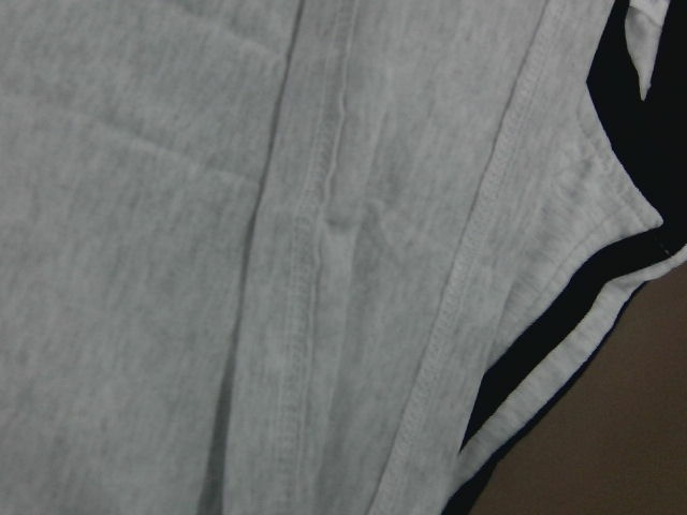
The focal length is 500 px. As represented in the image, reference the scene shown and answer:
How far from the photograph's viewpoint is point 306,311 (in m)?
0.147

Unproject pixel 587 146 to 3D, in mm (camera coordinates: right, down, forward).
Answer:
(83, -37, 169)

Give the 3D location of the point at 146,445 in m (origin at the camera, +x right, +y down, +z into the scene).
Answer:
(-0.055, 0.053, 0.138)

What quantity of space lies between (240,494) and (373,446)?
0.134ft

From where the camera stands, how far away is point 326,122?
0.486 ft

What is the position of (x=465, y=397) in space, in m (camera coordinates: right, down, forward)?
(0.038, 0.045, 0.158)

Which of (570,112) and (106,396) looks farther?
(570,112)

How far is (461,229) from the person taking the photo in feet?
0.521

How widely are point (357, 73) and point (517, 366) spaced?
107mm

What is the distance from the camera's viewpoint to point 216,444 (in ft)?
0.468

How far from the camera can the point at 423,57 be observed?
15.5 cm

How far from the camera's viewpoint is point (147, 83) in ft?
0.451

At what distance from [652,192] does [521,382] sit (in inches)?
3.21

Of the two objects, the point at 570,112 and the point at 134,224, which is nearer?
the point at 134,224

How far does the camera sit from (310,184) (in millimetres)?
147

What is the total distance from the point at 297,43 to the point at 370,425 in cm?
11.7

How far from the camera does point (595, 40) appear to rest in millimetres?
168

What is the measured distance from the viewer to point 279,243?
0.476 ft

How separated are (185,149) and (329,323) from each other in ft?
0.213

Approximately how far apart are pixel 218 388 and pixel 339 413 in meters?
0.037

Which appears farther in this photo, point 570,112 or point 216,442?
point 570,112
